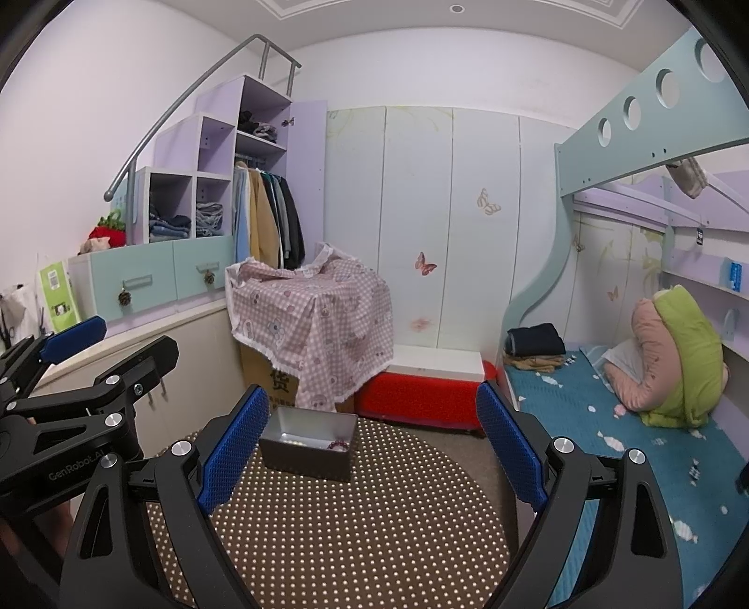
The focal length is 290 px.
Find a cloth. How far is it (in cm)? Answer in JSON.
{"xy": [321, 320], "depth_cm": 106.3}
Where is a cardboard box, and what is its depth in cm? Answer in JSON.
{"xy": [279, 385], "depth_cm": 122.2}
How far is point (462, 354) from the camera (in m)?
1.652
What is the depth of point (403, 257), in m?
1.675
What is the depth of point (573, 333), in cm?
146.5
